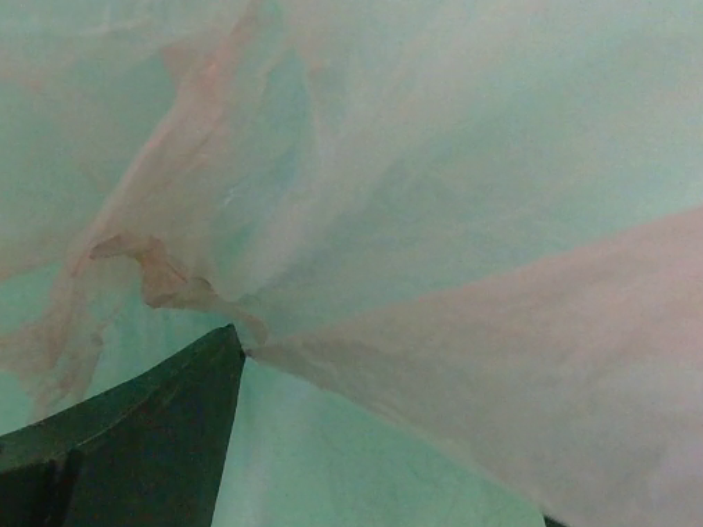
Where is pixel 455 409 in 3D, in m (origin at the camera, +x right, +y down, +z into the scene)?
(0.028, 0.040, 0.161)

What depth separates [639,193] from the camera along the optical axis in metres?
0.16

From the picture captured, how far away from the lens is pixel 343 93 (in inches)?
5.95

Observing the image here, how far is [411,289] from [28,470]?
4.32 inches

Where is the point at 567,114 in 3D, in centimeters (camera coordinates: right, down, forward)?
(5.6, -3.8, 15.2)

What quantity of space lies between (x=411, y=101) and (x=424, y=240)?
3.5 centimetres

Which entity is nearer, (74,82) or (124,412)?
(124,412)

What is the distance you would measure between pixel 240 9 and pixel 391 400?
0.357 ft

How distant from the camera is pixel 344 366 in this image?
16.3 centimetres

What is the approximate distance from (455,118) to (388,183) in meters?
0.02

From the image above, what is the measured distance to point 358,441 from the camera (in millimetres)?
165

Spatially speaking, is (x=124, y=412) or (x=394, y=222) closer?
(x=124, y=412)

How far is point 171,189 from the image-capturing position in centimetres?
15.6

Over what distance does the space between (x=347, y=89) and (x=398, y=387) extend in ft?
0.26

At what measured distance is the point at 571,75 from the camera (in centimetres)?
14.9

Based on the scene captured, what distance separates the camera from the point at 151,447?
0.09 meters

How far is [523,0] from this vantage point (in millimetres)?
146

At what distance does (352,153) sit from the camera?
0.496ft

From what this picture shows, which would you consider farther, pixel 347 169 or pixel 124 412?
pixel 347 169

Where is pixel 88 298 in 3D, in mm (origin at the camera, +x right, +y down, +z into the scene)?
(-67, 9, 157)
